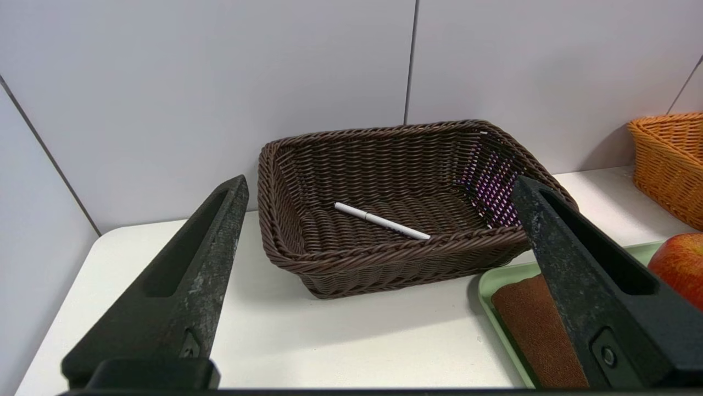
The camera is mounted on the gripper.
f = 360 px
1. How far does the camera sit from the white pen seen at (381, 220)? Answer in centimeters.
43.9 cm
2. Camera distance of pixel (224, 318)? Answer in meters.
0.358 m
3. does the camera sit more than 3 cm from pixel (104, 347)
yes
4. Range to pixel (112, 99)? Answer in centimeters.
36.6 cm
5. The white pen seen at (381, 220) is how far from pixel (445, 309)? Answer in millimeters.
129 mm
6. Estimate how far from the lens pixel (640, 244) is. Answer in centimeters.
41.2 cm
